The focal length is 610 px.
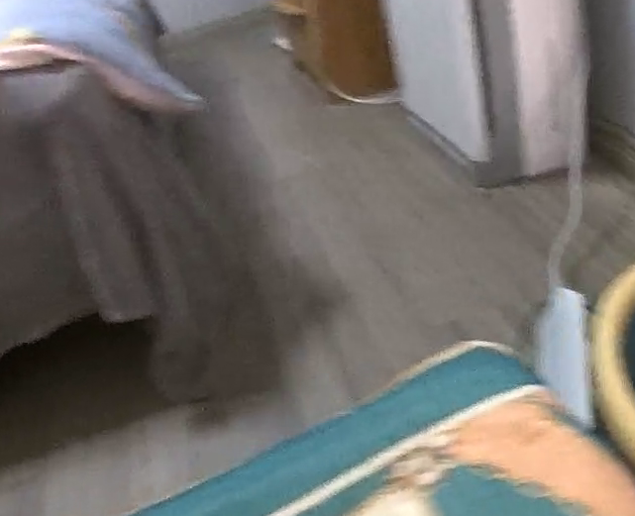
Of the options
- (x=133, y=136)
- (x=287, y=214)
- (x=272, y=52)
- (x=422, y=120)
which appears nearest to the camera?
(x=133, y=136)

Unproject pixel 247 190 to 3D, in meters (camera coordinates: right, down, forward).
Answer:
(-0.146, -0.143, 1.271)

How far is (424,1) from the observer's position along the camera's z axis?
1002mm

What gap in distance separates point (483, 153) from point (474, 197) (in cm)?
8.2

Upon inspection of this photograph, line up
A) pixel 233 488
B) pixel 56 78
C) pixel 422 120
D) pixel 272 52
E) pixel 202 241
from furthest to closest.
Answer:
1. pixel 272 52
2. pixel 422 120
3. pixel 202 241
4. pixel 56 78
5. pixel 233 488

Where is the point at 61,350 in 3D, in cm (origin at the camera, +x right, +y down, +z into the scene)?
(-43.4, 13.8, 96.3)

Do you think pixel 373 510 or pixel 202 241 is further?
pixel 202 241

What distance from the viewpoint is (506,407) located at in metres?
0.354

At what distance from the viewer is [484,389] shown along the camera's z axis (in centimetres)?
37.0

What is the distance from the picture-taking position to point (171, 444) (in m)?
0.724

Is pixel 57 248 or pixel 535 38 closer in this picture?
pixel 57 248

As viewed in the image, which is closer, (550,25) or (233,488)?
(233,488)

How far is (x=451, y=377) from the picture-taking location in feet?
1.255

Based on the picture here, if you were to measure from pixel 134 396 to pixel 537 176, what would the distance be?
783mm

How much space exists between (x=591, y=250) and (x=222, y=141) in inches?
40.08

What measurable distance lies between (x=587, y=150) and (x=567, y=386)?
26.98 inches

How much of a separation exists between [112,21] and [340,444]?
0.701 m

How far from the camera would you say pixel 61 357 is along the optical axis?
946mm

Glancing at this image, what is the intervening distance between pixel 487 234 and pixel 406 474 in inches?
26.41

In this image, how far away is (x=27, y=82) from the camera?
63.3 centimetres

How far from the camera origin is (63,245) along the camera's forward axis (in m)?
0.685

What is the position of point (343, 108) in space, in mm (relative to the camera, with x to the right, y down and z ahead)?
(62, -395, 1571)

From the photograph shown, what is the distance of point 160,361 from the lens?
77.2cm
